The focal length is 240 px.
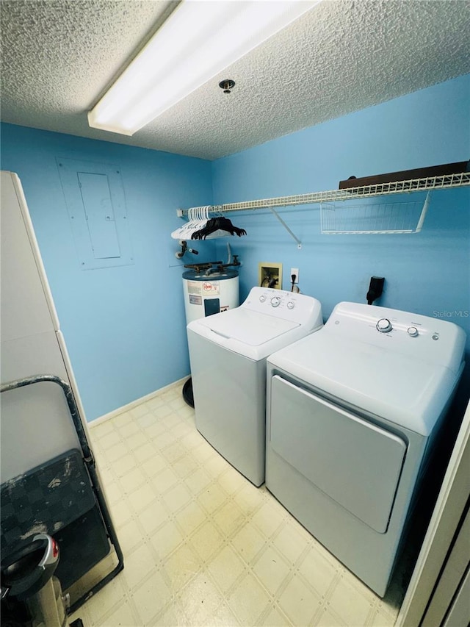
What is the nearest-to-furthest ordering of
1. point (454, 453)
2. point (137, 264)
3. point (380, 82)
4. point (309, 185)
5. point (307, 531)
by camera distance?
point (454, 453) < point (380, 82) < point (307, 531) < point (309, 185) < point (137, 264)

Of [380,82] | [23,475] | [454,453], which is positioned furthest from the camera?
[380,82]

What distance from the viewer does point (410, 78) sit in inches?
44.2

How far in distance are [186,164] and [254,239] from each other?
96 cm

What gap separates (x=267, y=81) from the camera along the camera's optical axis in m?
1.13

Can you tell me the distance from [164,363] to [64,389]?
5.32 ft

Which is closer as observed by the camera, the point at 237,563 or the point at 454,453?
the point at 454,453

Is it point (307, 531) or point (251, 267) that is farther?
point (251, 267)

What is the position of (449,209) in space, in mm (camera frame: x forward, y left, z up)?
(1237, -1108, 538)

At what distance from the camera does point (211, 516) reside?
58.3 inches

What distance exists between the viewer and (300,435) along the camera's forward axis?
1195 mm

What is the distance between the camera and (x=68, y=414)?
101 cm

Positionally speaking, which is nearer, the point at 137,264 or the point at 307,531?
the point at 307,531

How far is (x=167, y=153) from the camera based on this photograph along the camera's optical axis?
213 cm

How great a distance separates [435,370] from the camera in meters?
1.07

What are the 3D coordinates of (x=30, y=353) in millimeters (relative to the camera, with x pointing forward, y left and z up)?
(885, 754, -149)

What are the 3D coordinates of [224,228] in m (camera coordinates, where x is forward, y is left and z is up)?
(1.93, 0.09, 0.68)

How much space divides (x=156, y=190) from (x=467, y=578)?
2716 mm

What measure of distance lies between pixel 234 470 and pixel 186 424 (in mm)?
631

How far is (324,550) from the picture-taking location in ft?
4.29

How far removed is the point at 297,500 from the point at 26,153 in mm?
2688

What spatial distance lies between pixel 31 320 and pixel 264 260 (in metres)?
1.74

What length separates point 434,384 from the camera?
3.20ft
